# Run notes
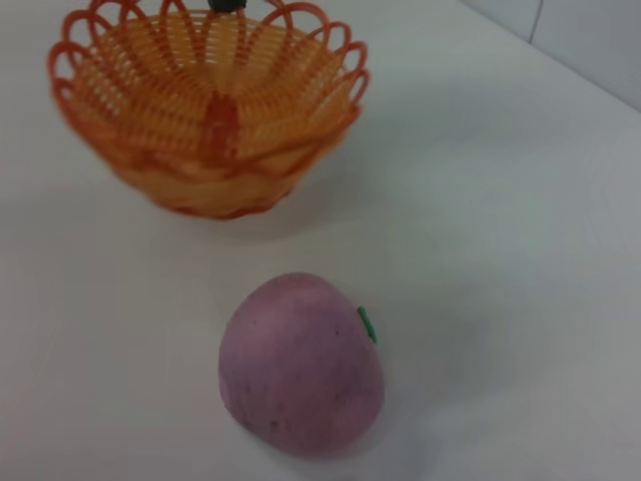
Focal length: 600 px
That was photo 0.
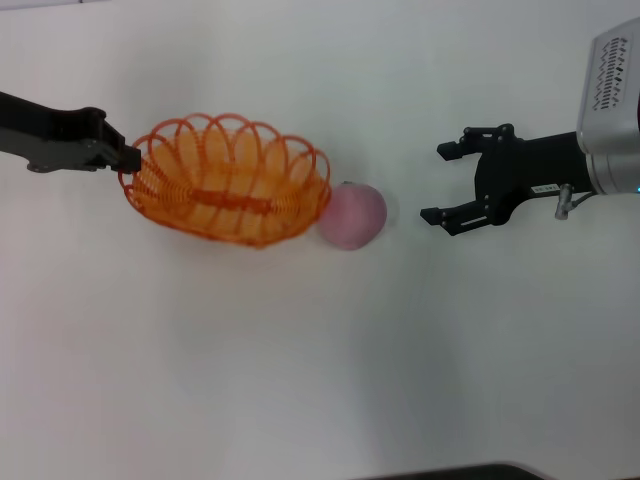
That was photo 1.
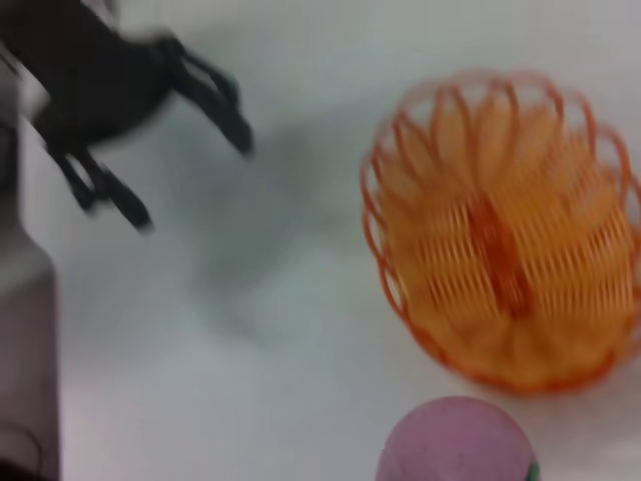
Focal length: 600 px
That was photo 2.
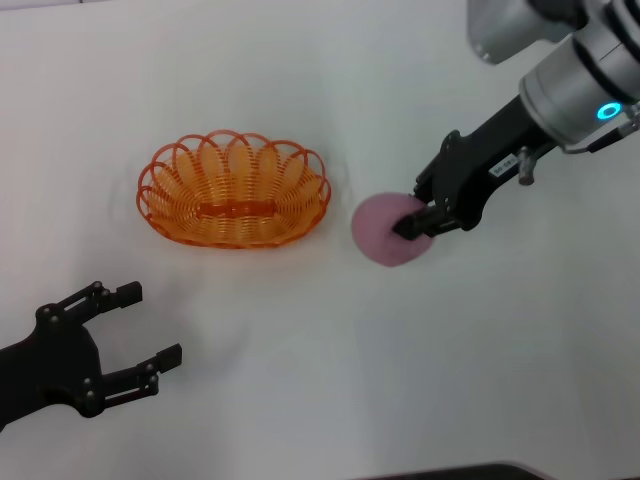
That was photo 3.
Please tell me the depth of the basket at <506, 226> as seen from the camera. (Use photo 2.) Approximately 0.324 m.
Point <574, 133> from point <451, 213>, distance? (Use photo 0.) approx 0.141 m
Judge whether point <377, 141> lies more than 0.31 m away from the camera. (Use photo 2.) yes
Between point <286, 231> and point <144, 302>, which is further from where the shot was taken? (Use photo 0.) point <286, 231>
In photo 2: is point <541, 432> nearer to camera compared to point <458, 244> yes
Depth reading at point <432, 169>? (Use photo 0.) I'd estimate 0.375 m.
